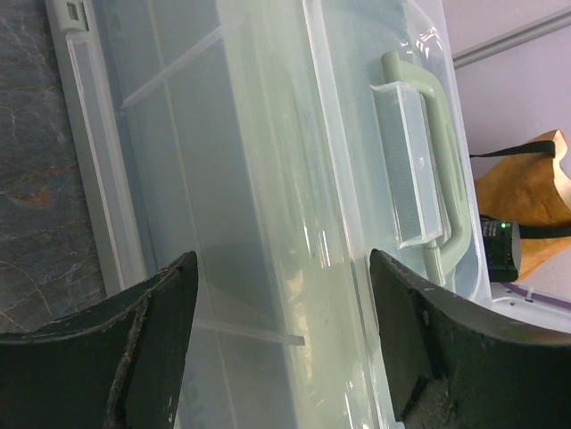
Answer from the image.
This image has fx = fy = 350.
Question: Please compute the straight-line distance between the surface at 90,258 and the green handle @ 442,152. (in inches) Answer in a sentence.
Answer: It comes to 10.0 in.

Question: Range to the green handle @ 442,152 (inches)? Answer in a sentence.
Answer: That's 8.1 in.

Question: depth from camera for the translucent lid @ 268,179
(in inches) Tell me briefly.
Answer: 5.1 in.

Question: How far would I have to move to get from the surface at 475,180 to the translucent lid @ 268,179 in a straight line (inches)? Answer in a sentence.
Answer: It comes to 29.0 in.

Question: How far is the surface at 227,113 away from the surface at 316,240 (inches)? Answer in a sentence.
Answer: They're about 2.4 in apart.

Question: Is the surface at 227,113 more than 9 in from where the picture was taken?
Answer: No

Question: how far away is the surface at 483,49 from the camera in this shot
(in inches) Tell me briefly.
Answer: Maybe 31.9 in.

